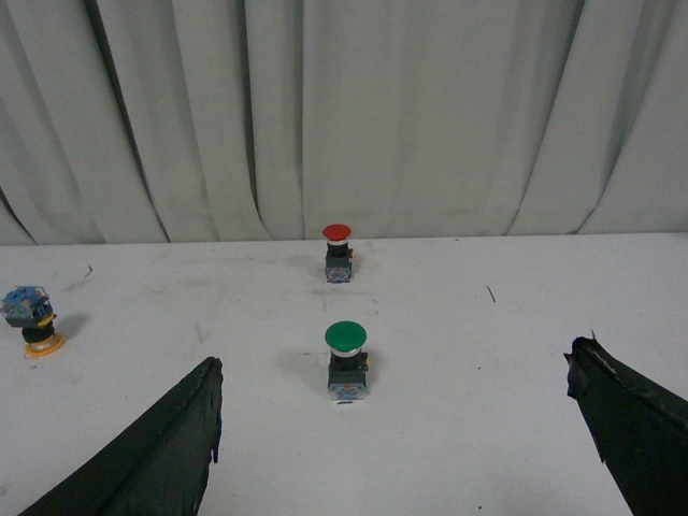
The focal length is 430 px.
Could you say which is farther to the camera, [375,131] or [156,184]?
[156,184]

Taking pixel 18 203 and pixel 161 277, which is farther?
pixel 18 203

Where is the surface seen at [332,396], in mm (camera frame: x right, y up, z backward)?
(-12, -131, -423)

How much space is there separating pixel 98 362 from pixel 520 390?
46.1 cm

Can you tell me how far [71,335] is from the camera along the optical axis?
52.3 cm

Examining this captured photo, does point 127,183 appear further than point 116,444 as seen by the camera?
Yes

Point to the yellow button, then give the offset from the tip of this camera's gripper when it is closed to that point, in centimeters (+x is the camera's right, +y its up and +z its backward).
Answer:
(32, 318), offset (-35.0, -3.8, -36.5)

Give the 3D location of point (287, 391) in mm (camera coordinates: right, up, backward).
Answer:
(-58, -131, -437)

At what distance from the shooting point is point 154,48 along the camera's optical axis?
1.779 feet

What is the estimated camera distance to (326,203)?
26.36 inches

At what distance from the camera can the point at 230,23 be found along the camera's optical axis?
52.1 cm

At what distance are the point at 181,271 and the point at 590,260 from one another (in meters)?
0.62

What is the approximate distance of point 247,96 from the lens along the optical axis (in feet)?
1.90

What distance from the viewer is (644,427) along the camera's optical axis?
78 mm

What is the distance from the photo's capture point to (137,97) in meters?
0.57

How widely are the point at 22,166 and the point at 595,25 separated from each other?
2.658 feet

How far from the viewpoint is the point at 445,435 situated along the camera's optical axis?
0.39 m

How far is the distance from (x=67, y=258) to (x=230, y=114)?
1.217 feet
